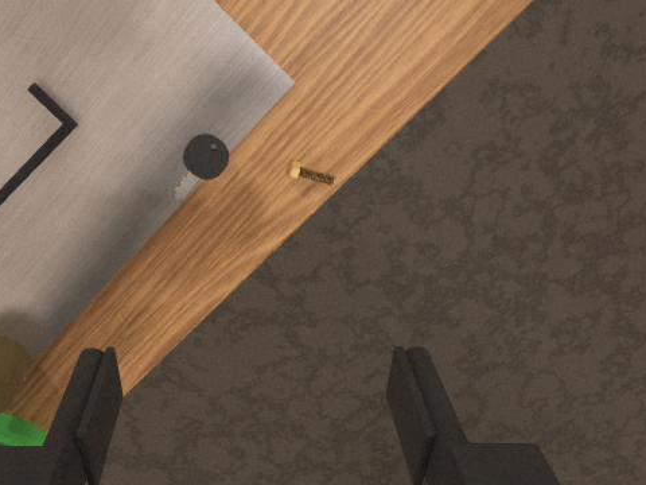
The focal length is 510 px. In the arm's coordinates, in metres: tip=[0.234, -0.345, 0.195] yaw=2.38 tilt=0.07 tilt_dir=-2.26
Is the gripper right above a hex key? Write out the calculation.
Hex key: pixel (41, 152)
Going straight down, the gripper lands at: (252, 155)
Gap right in the picture ≈ -0.122 m
Gap up in the picture ≈ 0.005 m
Picture right, in the arm's axes = (cos(yaw), sin(yaw)) = (cos(2.38), sin(2.38)) = (-0.724, 0.690)
Picture up, in the arm's axes = (-sin(yaw), cos(yaw)) = (-0.690, -0.724)
Move = gap right × picture right + gap up × picture up = -0.122 × (-0.724, 0.690) + 0.005 × (-0.690, -0.724) = (0.085, -0.088) m
Target = tip + move = (0.234, -0.345) + (0.085, -0.088) = (0.319, -0.433) m
Length of the move = √(0.085² + (-0.088)²) = 0.122 m
Lined up (within 0.02 m)? 0.122 ≥ 0.02, so no
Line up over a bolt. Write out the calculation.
Bolt: pixel (308, 174)
Going straight down, the gripper lands at: (252, 155)
Gap right in the picture ≈ 0.032 m
Gap up in the picture ≈ -0.009 m
Picture right, in the arm's axes = (cos(yaw), sin(yaw)) = (cos(2.38), sin(2.38)) = (-0.724, 0.690)
Picture up, in the arm's axes = (-sin(yaw), cos(yaw)) = (-0.690, -0.724)
Move = gap right × picture right + gap up × picture up = 0.032 × (-0.724, 0.690) + (-0.009) × (-0.690, -0.724) = (-0.017, 0.029) m
Target = tip + move = (0.234, -0.345) + (-0.017, 0.029) = (0.217, -0.316) m
Length of the move = √((-0.017)² + 0.029²) = 0.034 m
Lined up to begin with (within 0.02 m)? 0.034 ≥ 0.02, so no
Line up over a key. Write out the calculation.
Key: pixel (202, 162)
Going straight down, the gripper lands at: (252, 155)
Gap right in the picture ≈ -0.030 m
Gap up in the picture ≈ -0.002 m
Picture right, in the arm's axes = (cos(yaw), sin(yaw)) = (cos(2.38), sin(2.38)) = (-0.724, 0.690)
Picture up, in the arm's axes = (-sin(yaw), cos(yaw)) = (-0.690, -0.724)
Move = gap right × picture right + gap up × picture up = -0.030 × (-0.724, 0.690) + (-0.002) × (-0.690, -0.724) = (0.023, -0.019) m
Target = tip + move = (0.234, -0.345) + (0.023, -0.019) = (0.257, -0.364) m
Length of the move = √(0.023² + (-0.019)²) = 0.030 m
Lined up to begin with (within 0.02 m)? 0.030 ≥ 0.02, so no
